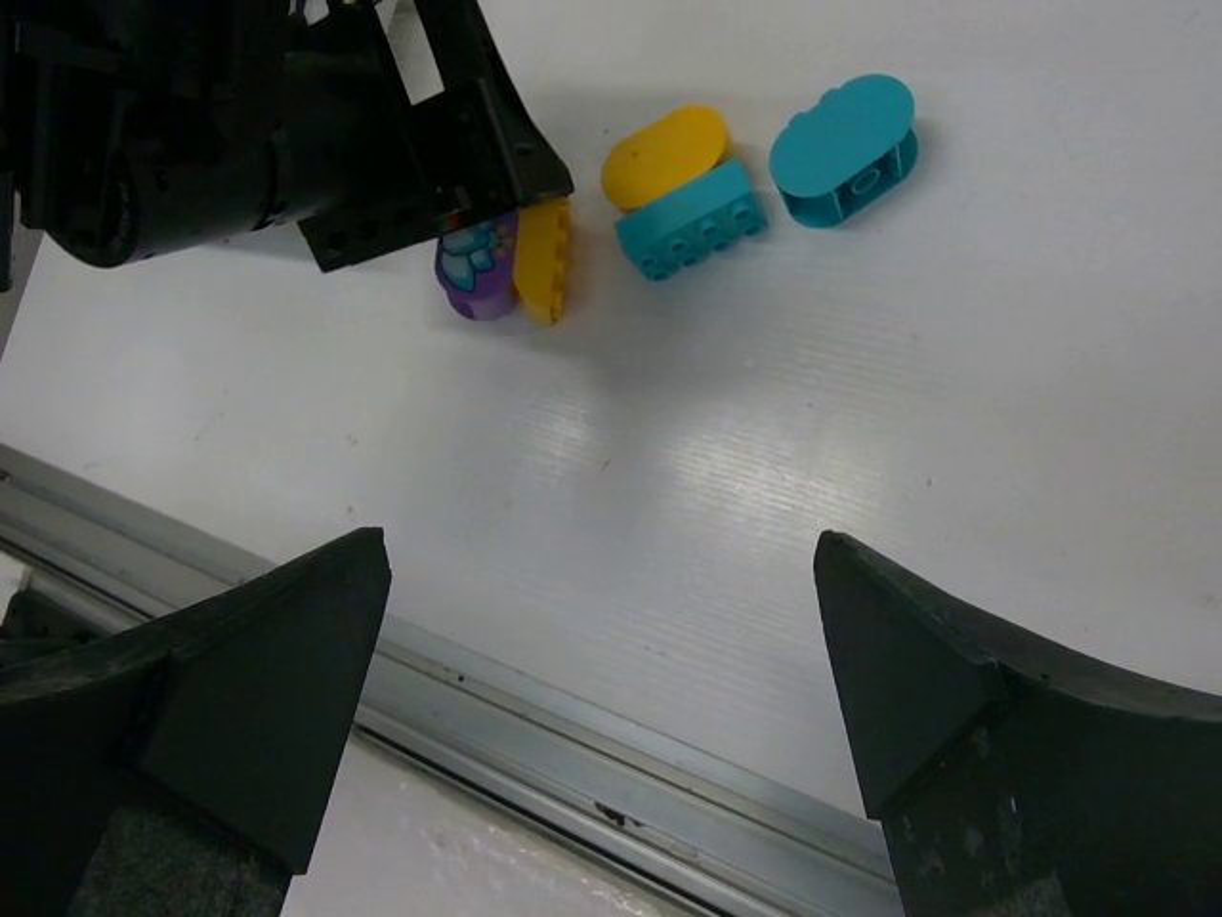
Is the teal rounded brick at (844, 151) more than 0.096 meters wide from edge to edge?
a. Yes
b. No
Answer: b.
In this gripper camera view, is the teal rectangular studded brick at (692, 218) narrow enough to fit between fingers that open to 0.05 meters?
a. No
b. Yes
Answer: b.
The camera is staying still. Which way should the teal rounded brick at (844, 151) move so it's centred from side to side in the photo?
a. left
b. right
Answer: a.
